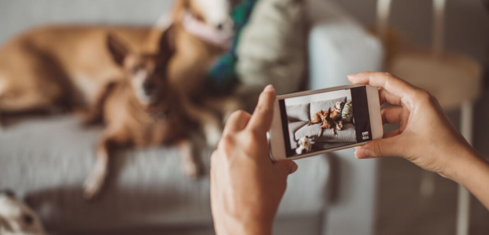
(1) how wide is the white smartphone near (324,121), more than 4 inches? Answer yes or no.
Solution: no
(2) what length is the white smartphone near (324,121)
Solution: about 5.3 inches
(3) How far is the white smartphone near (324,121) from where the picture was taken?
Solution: about 19.9 inches
